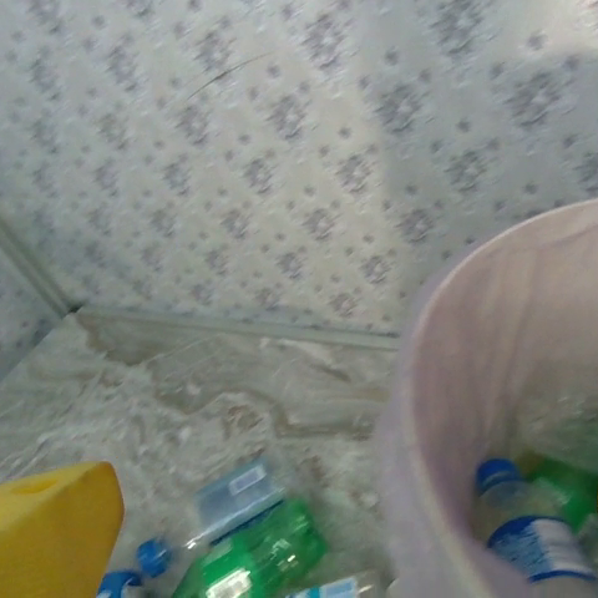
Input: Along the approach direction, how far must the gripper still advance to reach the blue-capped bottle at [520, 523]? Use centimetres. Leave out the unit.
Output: 13.7
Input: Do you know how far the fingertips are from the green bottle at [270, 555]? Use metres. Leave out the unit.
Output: 0.372
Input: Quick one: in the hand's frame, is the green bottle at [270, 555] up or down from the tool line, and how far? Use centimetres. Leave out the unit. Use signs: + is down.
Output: 29.9
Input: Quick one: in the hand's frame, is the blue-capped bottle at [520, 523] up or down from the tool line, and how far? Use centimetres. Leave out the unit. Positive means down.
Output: 17.6
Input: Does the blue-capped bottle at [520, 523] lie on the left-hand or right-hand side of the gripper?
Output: right
